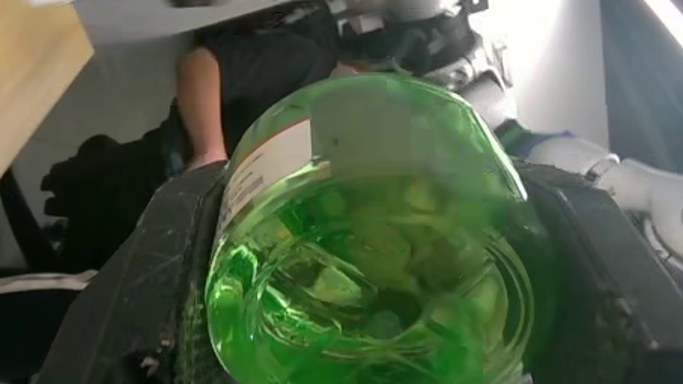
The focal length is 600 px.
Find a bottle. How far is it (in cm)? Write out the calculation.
Location: (372, 294)
Edge pixels: (214, 252), (549, 252)
Size in the image = 549 - 214 = 335 px
Actual size: about 4.0 cm
Depth = focal length * actual size / size in the image = 600 * 4.0 / 335 = 7.2 cm
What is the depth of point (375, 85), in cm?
8.6
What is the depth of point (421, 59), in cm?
36.9
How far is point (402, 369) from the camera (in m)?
0.08
